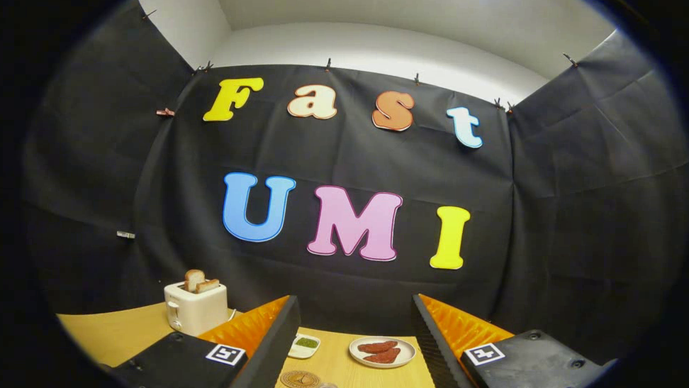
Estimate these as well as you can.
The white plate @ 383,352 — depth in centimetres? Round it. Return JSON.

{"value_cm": 53}

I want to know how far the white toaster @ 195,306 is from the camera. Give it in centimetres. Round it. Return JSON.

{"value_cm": 45}

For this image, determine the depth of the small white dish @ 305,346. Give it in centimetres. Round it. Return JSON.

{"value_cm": 51}

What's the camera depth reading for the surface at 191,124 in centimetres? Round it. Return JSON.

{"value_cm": 103}

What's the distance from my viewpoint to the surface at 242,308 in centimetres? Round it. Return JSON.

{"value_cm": 78}

